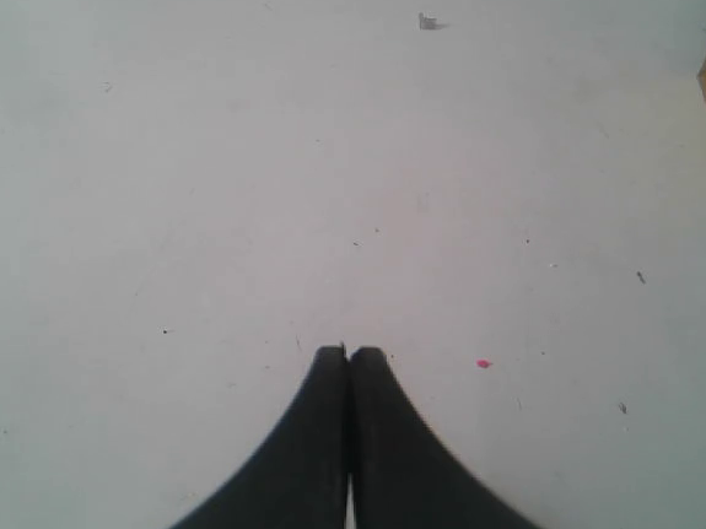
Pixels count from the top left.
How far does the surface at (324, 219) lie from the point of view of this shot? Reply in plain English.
Looking through the camera, the surface at (324, 219) is about 33.5 centimetres away.

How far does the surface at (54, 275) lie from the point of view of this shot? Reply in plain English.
Looking through the camera, the surface at (54, 275) is about 31.5 centimetres away.

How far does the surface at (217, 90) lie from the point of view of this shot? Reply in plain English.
Looking through the camera, the surface at (217, 90) is about 43.8 centimetres away.

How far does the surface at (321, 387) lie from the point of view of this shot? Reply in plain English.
Looking through the camera, the surface at (321, 387) is about 9.9 centimetres away.

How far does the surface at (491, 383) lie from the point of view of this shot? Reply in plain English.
Looking through the camera, the surface at (491, 383) is about 25.9 centimetres away.

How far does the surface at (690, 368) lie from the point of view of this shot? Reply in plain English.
Looking through the camera, the surface at (690, 368) is about 26.0 centimetres away.

